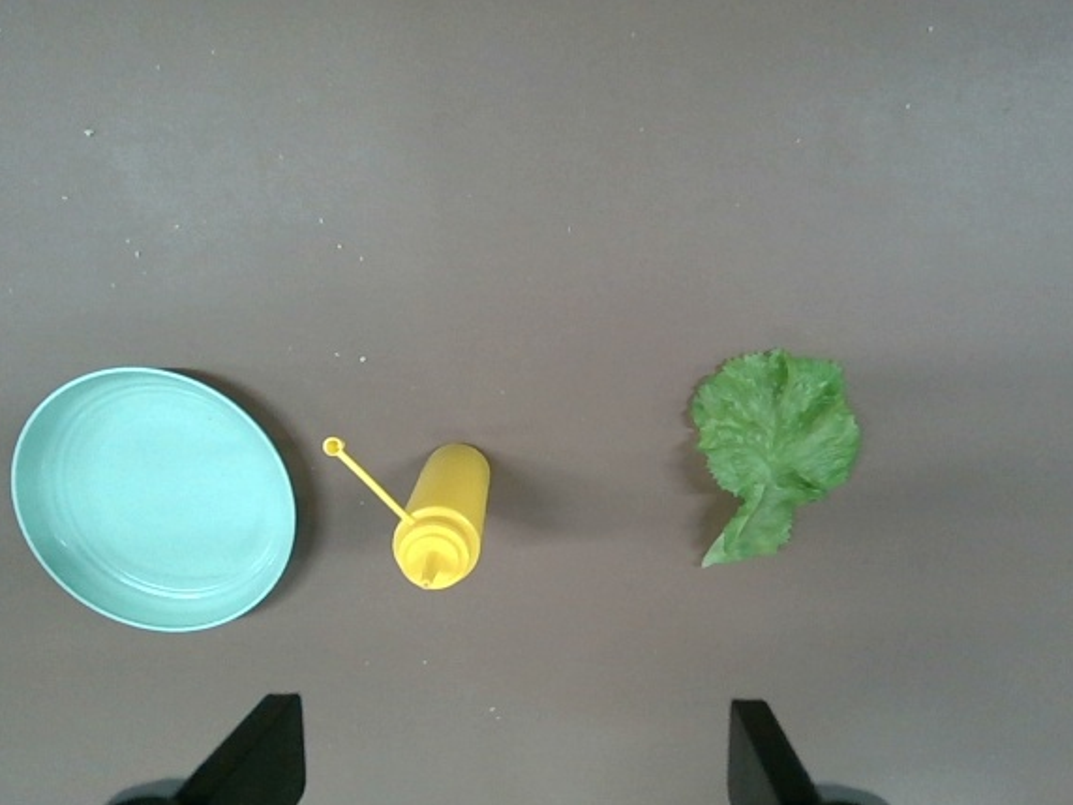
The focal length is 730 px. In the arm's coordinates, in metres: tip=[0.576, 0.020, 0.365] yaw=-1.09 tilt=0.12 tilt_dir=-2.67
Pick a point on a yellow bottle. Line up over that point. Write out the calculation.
Yellow bottle: at (439, 533)
Going straight down, the gripper lands at: (551, 412)
Error right in the image ≈ -0.057 m
Error up in the image ≈ -0.037 m
Image right, in the arm's axes = (cos(yaw), sin(yaw)) = (cos(-1.09), sin(-1.09)) = (0.462, -0.887)
Image up, in the arm's axes = (-sin(yaw), cos(yaw)) = (0.887, 0.462)
Move = error right × image right + error up × image up = -0.057 × (0.462, -0.887) + (-0.037) × (0.887, 0.462) = (-0.059, 0.033) m
New position = tip + move = (0.576, 0.020) + (-0.059, 0.033) = (0.517, 0.053) m
Distance to move = √((-0.059)² + 0.033²) = 0.068 m
Lined up before the move (within 0.02 m)? 0.068 ≥ 0.02, so no
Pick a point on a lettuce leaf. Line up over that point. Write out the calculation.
Lettuce leaf: at (777, 425)
Going straight down, the gripper lands at: (551, 412)
Error right in the image ≈ 0.160 m
Error up in the image ≈ -0.008 m
Image right, in the arm's axes = (cos(yaw), sin(yaw)) = (cos(-1.09), sin(-1.09)) = (0.462, -0.887)
Image up, in the arm's axes = (-sin(yaw), cos(yaw)) = (0.887, 0.462)
Move = error right × image right + error up × image up = 0.160 × (0.462, -0.887) + (-0.008) × (0.887, 0.462) = (0.067, -0.146) m
New position = tip + move = (0.576, 0.020) + (0.067, -0.146) = (0.643, -0.126) m
Distance to move = √(0.067² + (-0.146)²) = 0.161 m
Lined up before the move (within 0.02 m)? 0.161 ≥ 0.02, so no
